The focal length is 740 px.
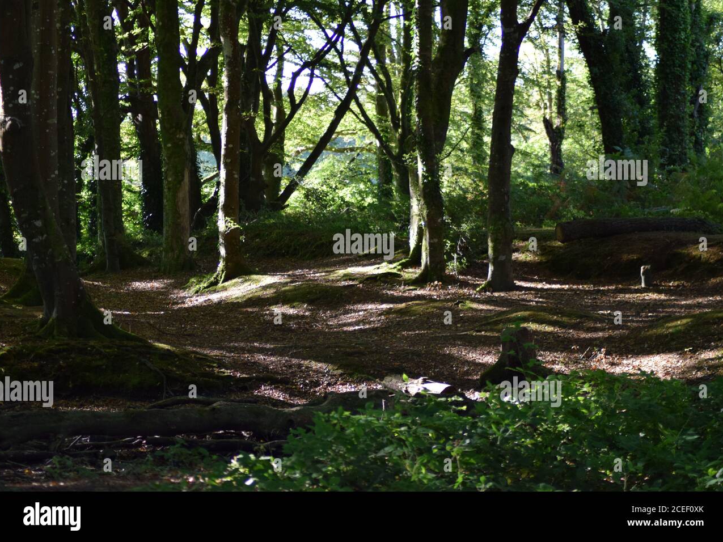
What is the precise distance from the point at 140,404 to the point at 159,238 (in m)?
17.4

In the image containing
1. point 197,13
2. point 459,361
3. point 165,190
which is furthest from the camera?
point 197,13

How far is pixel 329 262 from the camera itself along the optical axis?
19.4 meters

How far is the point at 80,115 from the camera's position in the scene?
27.6 meters

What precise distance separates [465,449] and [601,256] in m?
11.5

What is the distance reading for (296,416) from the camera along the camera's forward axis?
6509 millimetres

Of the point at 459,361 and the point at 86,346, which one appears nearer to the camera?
the point at 86,346

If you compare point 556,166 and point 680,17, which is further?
point 556,166

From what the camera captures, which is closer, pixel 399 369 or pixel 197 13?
pixel 399 369

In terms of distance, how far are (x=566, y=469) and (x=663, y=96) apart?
871 inches

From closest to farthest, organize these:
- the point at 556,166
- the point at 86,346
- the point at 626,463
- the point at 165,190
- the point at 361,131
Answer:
the point at 626,463, the point at 86,346, the point at 165,190, the point at 556,166, the point at 361,131

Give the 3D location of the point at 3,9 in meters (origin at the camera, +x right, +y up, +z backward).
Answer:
(-4.03, 2.95, -8.34)

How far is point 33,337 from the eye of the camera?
28.4 feet

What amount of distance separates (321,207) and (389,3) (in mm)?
6593

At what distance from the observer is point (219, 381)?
8395mm

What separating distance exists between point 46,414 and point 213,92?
593 inches

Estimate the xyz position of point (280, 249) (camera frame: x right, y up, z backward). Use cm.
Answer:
(-240, 63, -2187)

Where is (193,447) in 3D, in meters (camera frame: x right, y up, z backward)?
(-1.34, -1.41, -5.92)

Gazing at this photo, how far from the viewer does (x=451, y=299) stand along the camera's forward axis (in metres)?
13.5

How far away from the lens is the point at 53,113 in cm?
1075

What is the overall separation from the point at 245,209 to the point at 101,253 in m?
5.22

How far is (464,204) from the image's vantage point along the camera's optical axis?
17384 mm

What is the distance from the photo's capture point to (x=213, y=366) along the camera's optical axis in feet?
29.1
